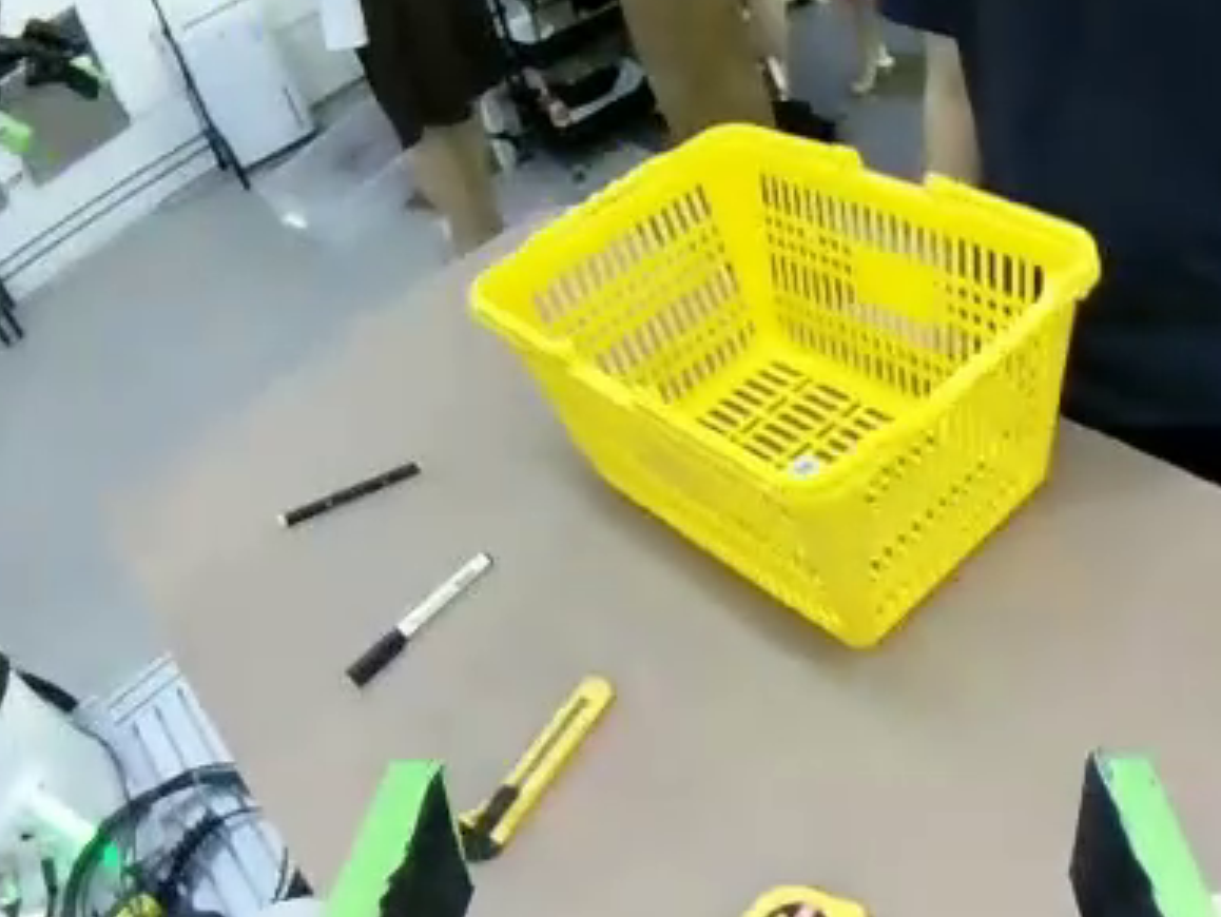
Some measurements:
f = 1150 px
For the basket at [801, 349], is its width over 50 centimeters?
no

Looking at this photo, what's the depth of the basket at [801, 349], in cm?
91.7 centimeters

